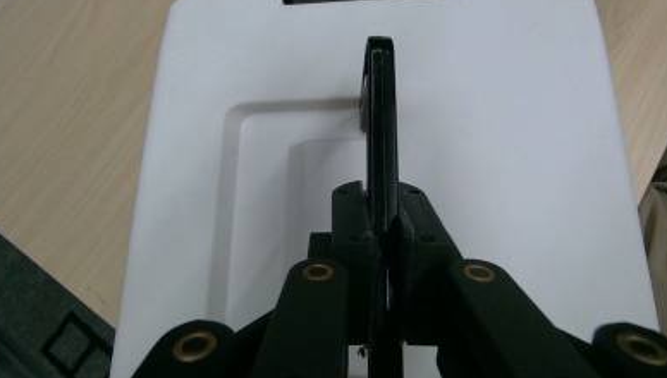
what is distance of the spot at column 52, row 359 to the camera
1.058 metres

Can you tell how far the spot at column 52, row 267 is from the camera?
0.308 metres

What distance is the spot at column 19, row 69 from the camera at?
0.367 metres

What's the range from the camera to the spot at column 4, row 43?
0.378 metres

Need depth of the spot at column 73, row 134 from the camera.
0.335 metres

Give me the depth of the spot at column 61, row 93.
0.350 metres

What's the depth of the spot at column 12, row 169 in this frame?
0.339 metres

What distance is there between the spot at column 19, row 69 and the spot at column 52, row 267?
0.204 metres

